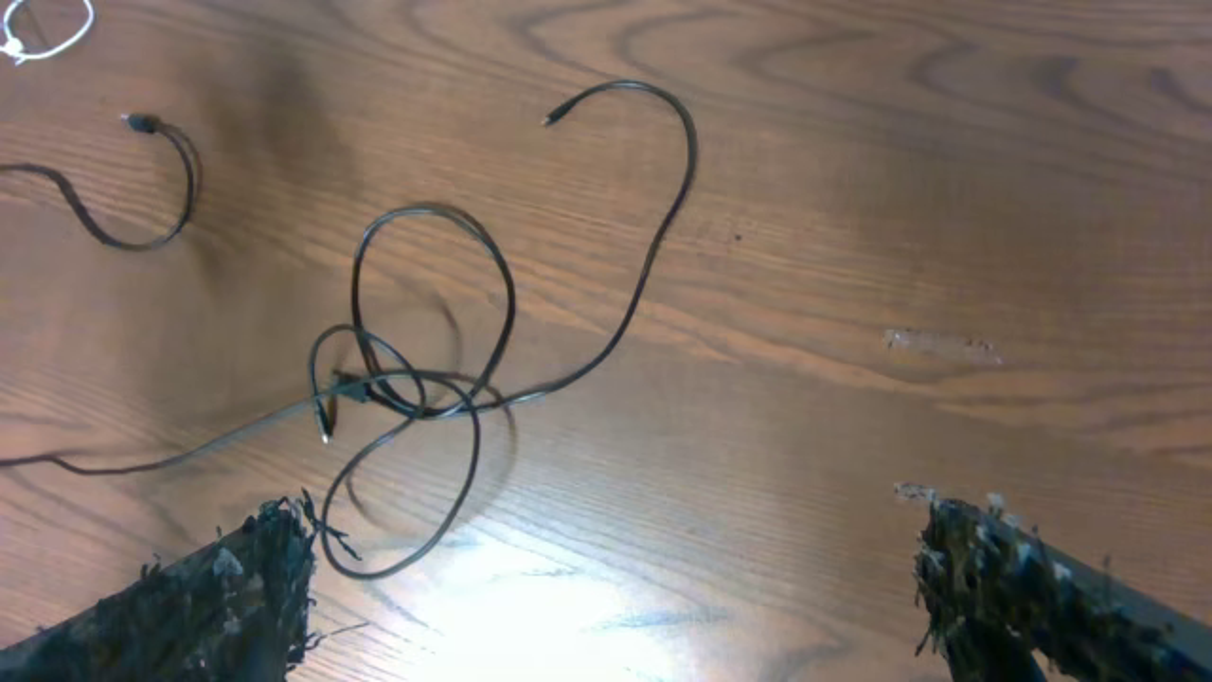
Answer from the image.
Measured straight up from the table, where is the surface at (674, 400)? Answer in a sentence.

Measured up from the table, the surface at (674, 400) is at 0.00 metres.

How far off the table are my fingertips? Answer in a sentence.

The tool tip's height over the table is 0.38 metres.

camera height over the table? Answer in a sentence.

The camera is 0.47 metres above the table.

